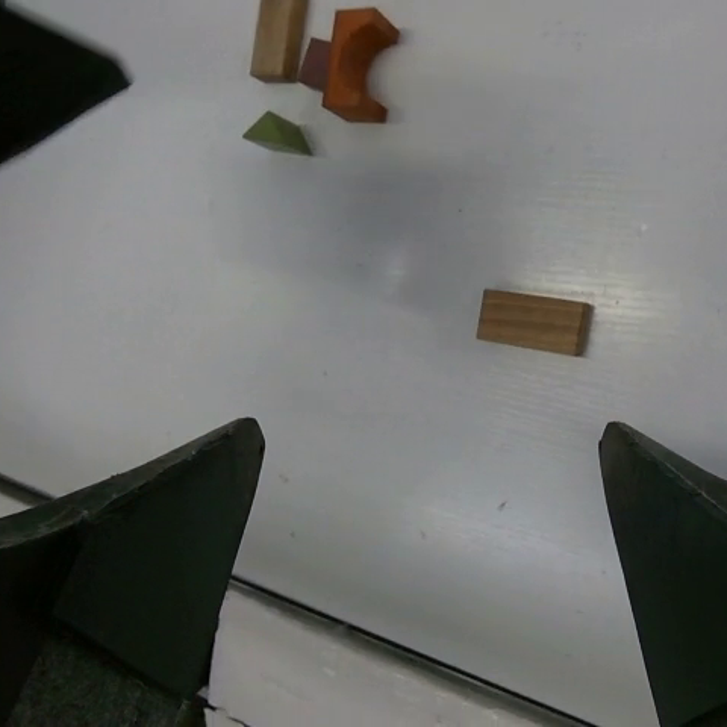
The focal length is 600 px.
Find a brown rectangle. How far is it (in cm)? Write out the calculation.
Pixel: (517, 318)
Edge pixels: (480, 312), (588, 330)
Size in pixels = √((588 - 480)² + (330 - 312)²) = 109 px
Physical size ≈ 6.2 cm
Distance = focal length · physical size / size in pixels = 600 · 6.2 / 109 = 34.1 cm
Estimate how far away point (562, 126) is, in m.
0.34
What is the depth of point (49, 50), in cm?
21.0
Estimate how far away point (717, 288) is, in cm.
30.7
